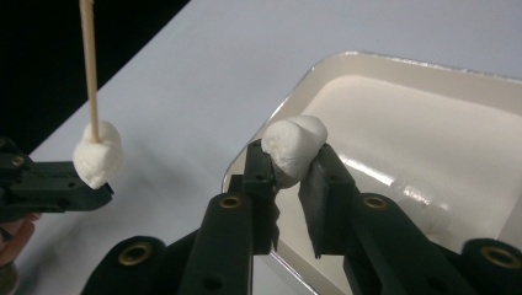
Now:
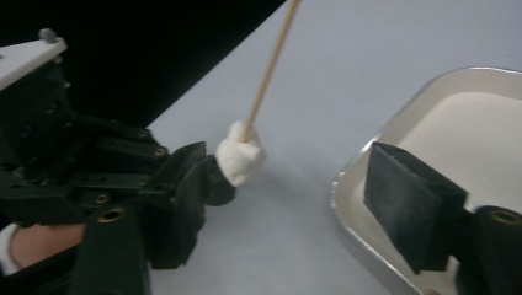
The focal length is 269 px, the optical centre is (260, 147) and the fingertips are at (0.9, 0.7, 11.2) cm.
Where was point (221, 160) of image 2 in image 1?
[75, 164]
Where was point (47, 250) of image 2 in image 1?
out of view
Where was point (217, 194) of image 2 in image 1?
[83, 199]
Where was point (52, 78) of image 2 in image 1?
out of view
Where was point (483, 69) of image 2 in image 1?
[354, 53]
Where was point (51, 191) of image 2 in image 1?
out of view
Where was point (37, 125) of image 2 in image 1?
out of view
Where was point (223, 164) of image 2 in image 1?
[77, 167]
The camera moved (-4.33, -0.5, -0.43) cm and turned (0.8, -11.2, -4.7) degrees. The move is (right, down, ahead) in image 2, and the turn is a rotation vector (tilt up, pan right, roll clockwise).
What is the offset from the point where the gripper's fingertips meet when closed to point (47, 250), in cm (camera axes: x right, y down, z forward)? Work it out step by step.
Same point in image 1: out of view, so can't triangulate
Depth ≈ 16.8 cm
Right of the camera ≈ -13.5 cm
Down from the camera ≈ 6.5 cm
From the fingertips = (right, down, depth) - fingertips = (-13.5, 6.5, 16.8) - (0.9, 0.7, 11.2) = (-14.4, 5.8, 5.6) cm
Between the fingers? no
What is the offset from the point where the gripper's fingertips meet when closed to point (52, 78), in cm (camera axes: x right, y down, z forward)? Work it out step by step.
Same point in image 1: out of view, so can't triangulate
Depth ≈ 14.1 cm
Right of the camera ≈ -11.1 cm
Down from the camera ≈ -3.7 cm
From the fingertips = (right, down, depth) - fingertips = (-11.1, -3.7, 14.1) - (0.9, 0.7, 11.2) = (-12.0, -4.4, 2.9) cm
Between the fingers? no
